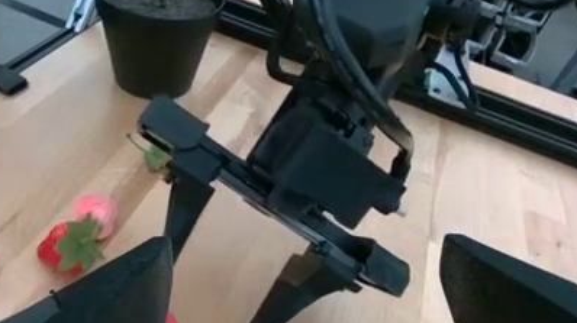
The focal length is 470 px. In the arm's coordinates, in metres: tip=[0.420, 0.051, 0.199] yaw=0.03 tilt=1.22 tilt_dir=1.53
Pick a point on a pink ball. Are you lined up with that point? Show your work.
Pink ball: at (94, 206)
Going straight down, the gripper lands: below the image
Gap right in the image: about -0.092 m
Gap up in the image: about 0.158 m
Image right, in the arm's axes = (cos(yaw), sin(yaw)) = (cos(0.03), sin(0.03)) = (1.000, 0.030)
Image up, in the arm's axes = (-sin(yaw), cos(yaw)) = (-0.030, 1.000)
Move = gap right * image right + gap up * image up = -0.092 * (1.000, 0.030) + 0.158 * (-0.030, 1.000) = (-0.097, 0.155) m
New position = tip + move = (0.420, 0.051) + (-0.097, 0.155) = (0.323, 0.206) m
Distance to move = sqrt((-0.097)^2 + 0.155^2) = 0.183 m
Lined up (within 0.02 m)? 0.183 >= 0.02, so no
